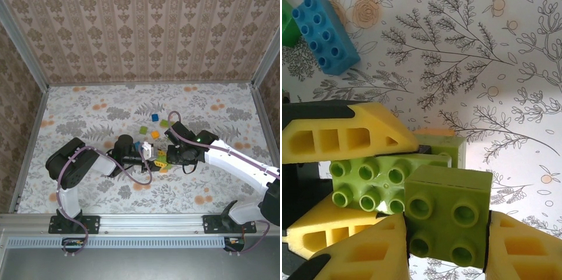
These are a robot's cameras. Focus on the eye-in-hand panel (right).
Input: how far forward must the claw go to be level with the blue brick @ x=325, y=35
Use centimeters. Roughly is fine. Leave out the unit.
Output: 15
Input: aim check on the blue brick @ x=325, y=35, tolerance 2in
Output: no
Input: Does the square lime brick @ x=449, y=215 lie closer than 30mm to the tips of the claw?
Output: yes
